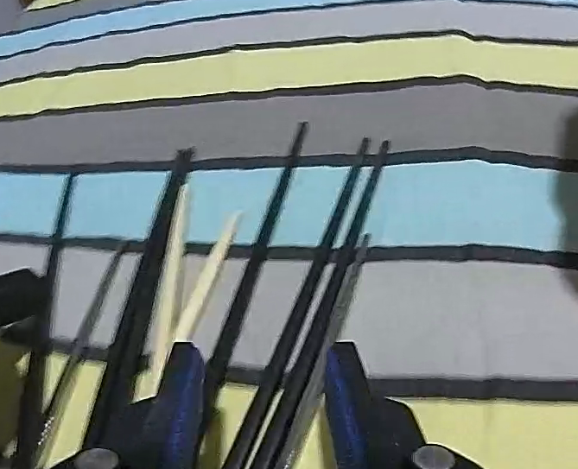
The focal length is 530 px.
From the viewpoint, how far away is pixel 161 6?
15.60 inches

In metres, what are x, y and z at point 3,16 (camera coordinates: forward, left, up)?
(1.200, 0.765, 0.589)

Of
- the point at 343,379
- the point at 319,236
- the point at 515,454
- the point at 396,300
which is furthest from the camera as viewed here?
the point at 319,236

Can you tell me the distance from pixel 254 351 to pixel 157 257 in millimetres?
63

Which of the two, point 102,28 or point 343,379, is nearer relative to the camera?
point 343,379

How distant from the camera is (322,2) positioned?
1.117ft

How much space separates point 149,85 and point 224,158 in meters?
0.101

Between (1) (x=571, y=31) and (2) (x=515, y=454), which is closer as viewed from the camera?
(2) (x=515, y=454)

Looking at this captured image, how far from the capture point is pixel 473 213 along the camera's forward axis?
0.195m

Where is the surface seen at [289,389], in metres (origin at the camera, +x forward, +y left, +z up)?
(0.163, 0.000, -0.049)

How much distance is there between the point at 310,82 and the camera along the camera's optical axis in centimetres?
27.4

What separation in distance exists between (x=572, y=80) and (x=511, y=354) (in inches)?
6.33

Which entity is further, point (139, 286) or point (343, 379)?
point (139, 286)

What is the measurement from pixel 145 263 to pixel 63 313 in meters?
0.041

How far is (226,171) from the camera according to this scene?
0.789 feet

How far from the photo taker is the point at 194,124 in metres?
0.271

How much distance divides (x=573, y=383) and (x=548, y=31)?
0.218m

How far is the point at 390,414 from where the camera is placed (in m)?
0.095

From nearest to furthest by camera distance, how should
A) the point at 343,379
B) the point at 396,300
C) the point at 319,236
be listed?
1. the point at 343,379
2. the point at 396,300
3. the point at 319,236

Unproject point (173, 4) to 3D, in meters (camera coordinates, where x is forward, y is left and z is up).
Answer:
(0.394, 0.092, 0.186)

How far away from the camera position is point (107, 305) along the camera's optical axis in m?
0.203

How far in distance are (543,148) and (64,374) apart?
8.54 inches

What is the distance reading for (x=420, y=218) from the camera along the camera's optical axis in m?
0.199
